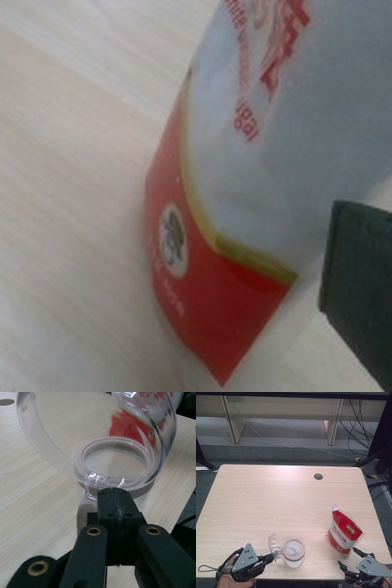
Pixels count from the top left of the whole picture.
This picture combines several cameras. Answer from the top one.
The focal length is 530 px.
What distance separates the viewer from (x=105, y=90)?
0.266 metres

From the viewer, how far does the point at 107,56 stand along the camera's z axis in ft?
0.943

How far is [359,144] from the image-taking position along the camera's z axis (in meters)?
0.103

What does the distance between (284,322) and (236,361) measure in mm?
20

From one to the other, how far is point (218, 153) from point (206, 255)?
2.7 centimetres

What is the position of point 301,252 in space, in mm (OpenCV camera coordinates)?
(22, 12, 120)

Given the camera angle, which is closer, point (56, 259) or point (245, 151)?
point (245, 151)

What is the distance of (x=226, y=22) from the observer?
0.156 metres

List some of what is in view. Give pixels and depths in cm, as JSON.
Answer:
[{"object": "red pouch", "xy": [320, 112], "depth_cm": 10.6}]

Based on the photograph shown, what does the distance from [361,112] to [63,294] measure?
118 mm

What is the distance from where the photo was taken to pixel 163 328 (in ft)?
0.599

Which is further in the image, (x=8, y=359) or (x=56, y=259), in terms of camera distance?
(x=56, y=259)

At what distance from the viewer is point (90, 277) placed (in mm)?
186

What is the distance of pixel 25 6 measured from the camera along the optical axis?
0.298 metres

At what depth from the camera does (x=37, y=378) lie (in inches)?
6.06

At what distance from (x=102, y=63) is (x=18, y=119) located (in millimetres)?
70

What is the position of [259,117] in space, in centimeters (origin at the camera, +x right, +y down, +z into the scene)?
(1.3, -1.7, 12.0)

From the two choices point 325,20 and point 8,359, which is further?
point 8,359
